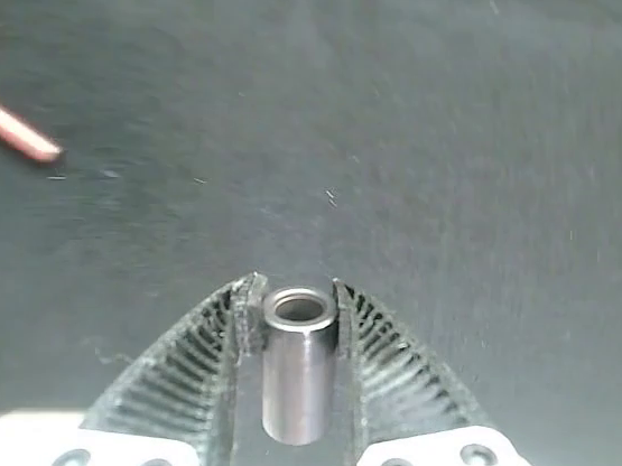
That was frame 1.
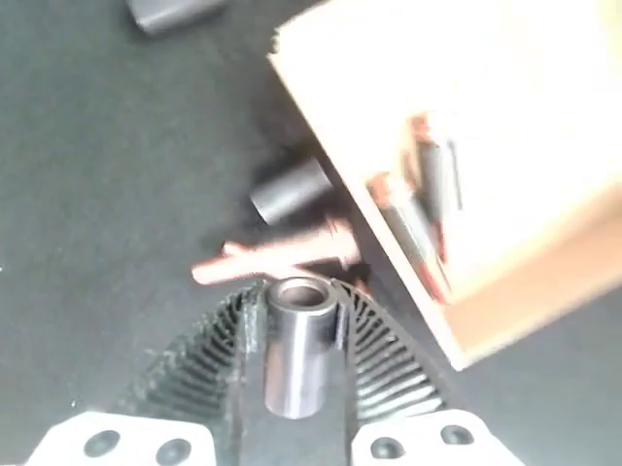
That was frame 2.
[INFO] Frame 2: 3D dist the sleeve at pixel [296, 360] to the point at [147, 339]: 15 centimeters.
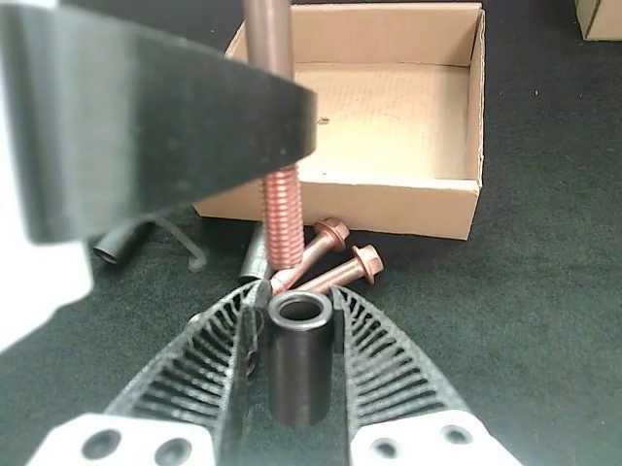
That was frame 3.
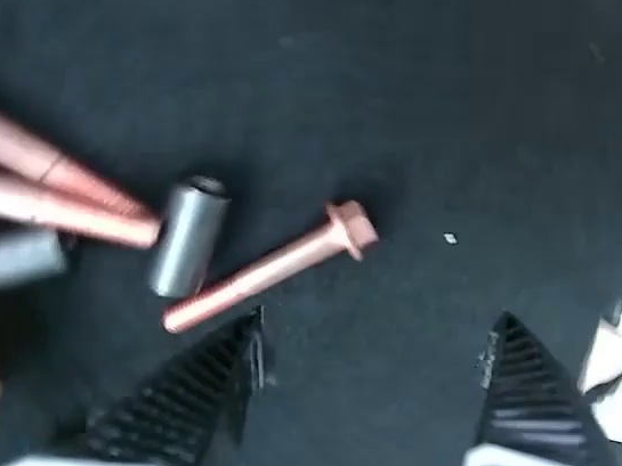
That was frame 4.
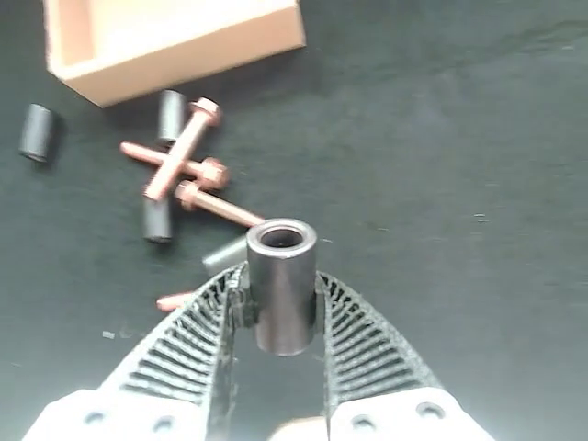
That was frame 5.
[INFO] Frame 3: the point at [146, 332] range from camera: 24 centimeters.
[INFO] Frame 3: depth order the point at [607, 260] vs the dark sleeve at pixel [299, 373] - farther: The point at [607, 260].
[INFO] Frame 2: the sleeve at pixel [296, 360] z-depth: 12 centimeters.
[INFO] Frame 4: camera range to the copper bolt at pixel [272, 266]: 18 centimeters.
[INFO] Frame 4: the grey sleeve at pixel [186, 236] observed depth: 16 centimeters.
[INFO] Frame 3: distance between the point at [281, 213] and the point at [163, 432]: 6 centimeters.
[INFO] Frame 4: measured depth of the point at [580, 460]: 8 centimeters.
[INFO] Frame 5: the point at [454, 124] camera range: 27 centimeters.
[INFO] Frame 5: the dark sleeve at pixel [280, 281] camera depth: 11 centimeters.
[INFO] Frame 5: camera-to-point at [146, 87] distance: 30 centimeters.
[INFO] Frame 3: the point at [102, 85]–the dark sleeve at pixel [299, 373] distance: 9 centimeters.
